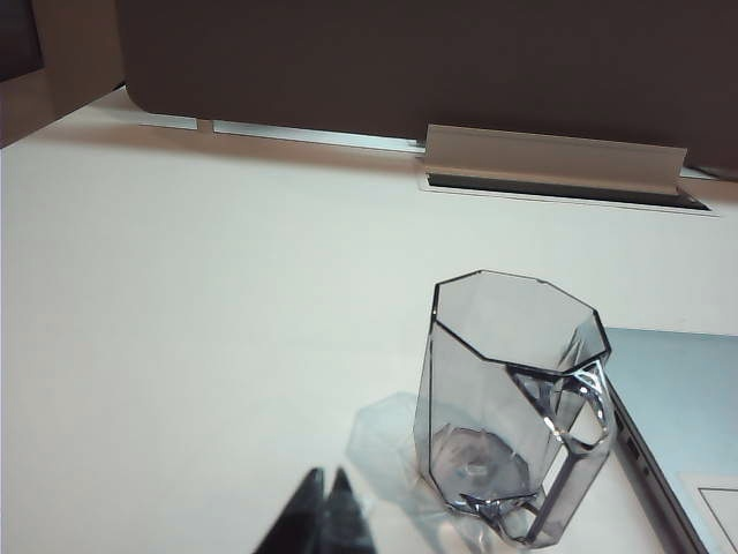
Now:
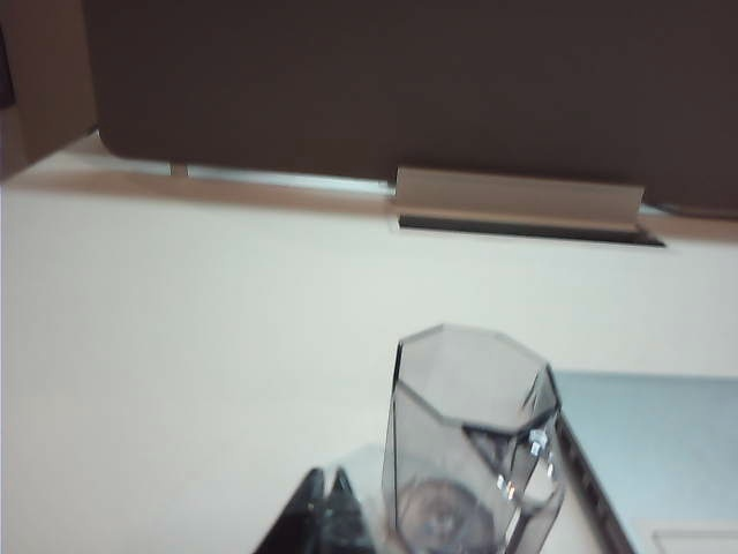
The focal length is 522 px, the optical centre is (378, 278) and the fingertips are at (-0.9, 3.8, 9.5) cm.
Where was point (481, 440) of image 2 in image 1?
[525, 381]
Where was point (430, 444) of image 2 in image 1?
[467, 389]
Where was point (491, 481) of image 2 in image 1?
[535, 423]
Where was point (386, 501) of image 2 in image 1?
[418, 447]
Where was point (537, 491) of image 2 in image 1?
[583, 434]
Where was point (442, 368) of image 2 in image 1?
[481, 312]
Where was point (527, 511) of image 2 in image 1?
[574, 451]
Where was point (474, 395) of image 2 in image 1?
[513, 342]
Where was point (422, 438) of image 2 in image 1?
[458, 382]
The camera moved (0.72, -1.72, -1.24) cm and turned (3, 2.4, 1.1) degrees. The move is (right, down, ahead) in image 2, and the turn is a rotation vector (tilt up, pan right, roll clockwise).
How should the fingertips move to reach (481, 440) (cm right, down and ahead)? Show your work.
In image 1: (525, 381)
Lens distortion: small
With the camera's turn undone = (525, 381) rotated by (-3, -2.4, -1.1) degrees = (505, 406)
Disparity in y = 406 - 440 = -34 px
Pixels from centre = 406 - 278 = 128 px
Depth = (focal length * move down - pixels from centre * move ahead) / disparity = (522 * (-1.72) - 128 * (-1.24)) / (-34) = (-897.84 - (-158.72)) / (-34) = -739.12 / (-34) = 21.7 cm
Right of the camera = (x - centre x) * depth / focal length = (481 - 378) * 21.7 / 522 = 4.3 cm
Down from the camera = (y - centre y) * depth / focal length = (440 - 278) * 21.7 / 522 = 6.7 cm
Offset = (right, down, depth) - fingertips = (4.3, 6.7, 21.7) - (-0.9, 3.8, 9.5) = (5.2, 2.9, 12.2) cm
Is that point where the fingertips would close? no
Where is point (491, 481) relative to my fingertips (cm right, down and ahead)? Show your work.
In image 1: (535, 423)
Lens distortion: small
With the camera's turn undone = (535, 423) rotated by (-3, -2.4, -1.1) degrees = (517, 448)
Disparity in y = 448 - 481 = -33 px
Pixels from centre = 448 - 278 = 170 px
Depth = (focal length * move down - pixels from centre * move ahead) / disparity = (522 * (-1.72) - 170 * (-1.24)) / (-33) = (-897.84 - (-210.8)) / (-33) = -687.04 / (-33) = 20.8 cm
Right of the camera = (x - centre x) * depth / focal length = (491 - 378) * 20.8 / 522 = 4.5 cm
Down from the camera = (y - centre y) * depth / focal length = (481 - 278) * 20.8 / 522 = 8.1 cm
Offset = (right, down, depth) - fingertips = (4.5, 8.1, 20.8) - (-0.9, 3.8, 9.5) = (5.4, 4.3, 11.3) cm
Is that point where the fingertips would close? no
